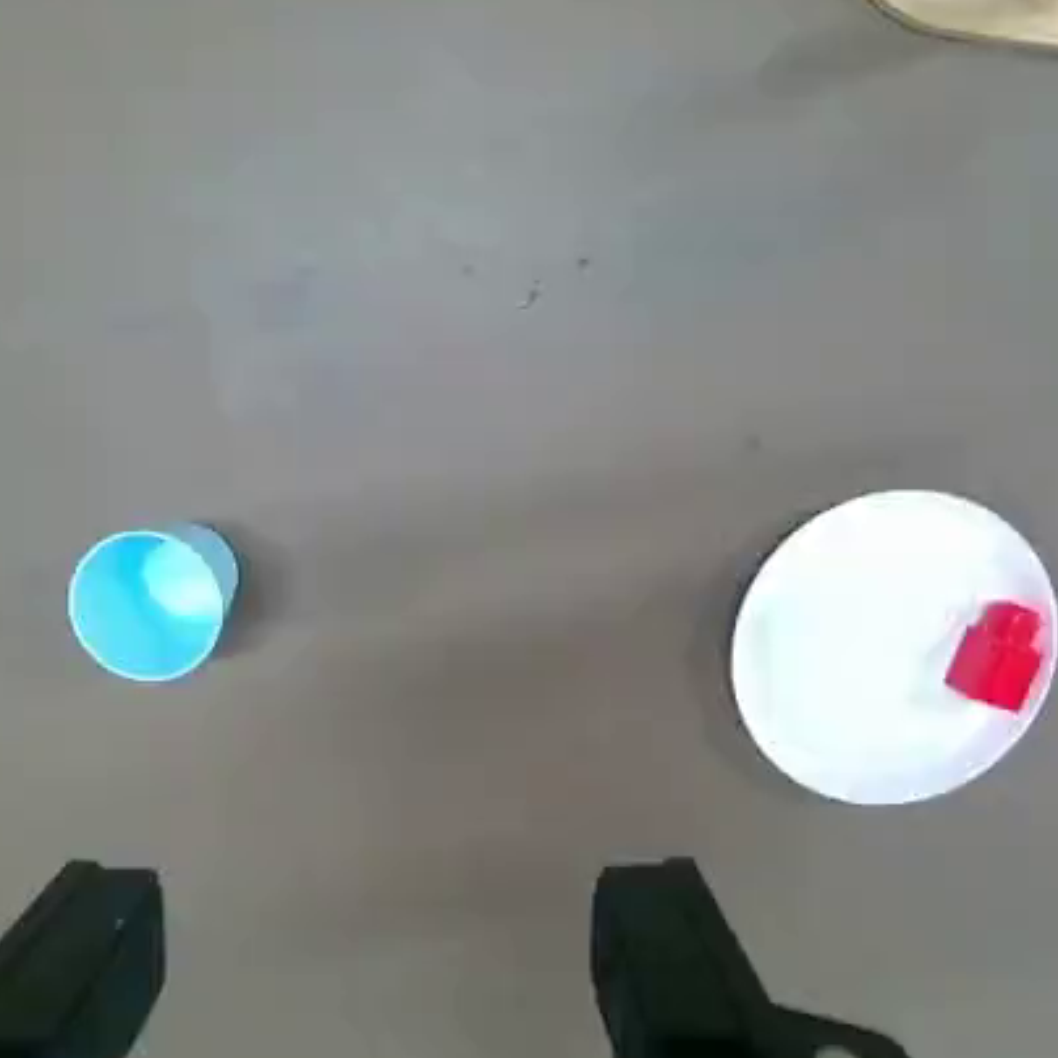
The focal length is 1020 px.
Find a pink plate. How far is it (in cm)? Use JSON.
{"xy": [862, 682], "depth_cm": 57.8}
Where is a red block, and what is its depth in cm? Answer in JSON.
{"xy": [996, 656], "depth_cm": 55.6}
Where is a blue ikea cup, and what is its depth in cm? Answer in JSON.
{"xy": [147, 601], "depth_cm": 56.6}
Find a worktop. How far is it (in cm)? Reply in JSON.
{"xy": [470, 239], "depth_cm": 54.0}
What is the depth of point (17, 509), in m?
0.572
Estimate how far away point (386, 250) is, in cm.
54.1
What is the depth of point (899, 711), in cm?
58.0
